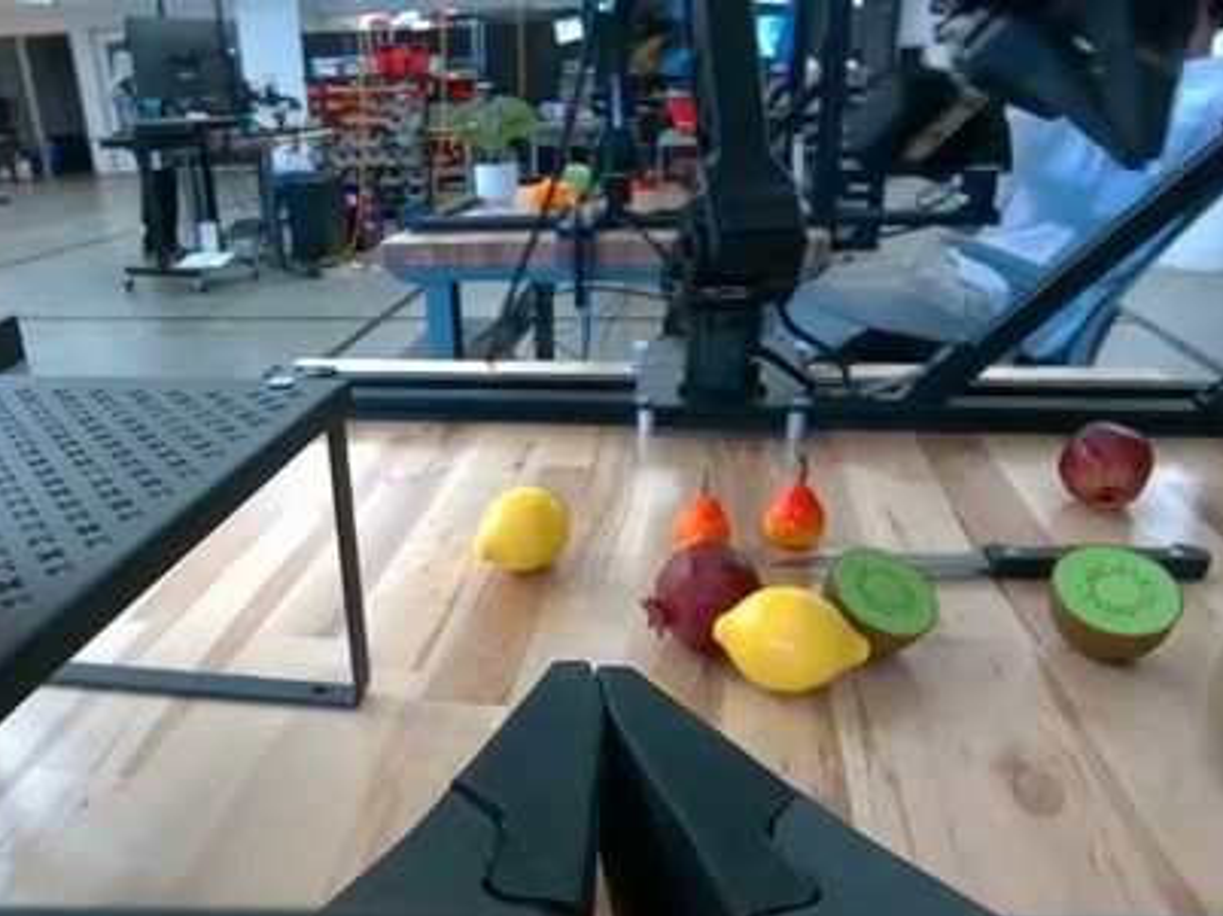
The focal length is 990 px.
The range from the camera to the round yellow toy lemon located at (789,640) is 15.7 in.
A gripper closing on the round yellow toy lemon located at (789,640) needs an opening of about 1.7 in.
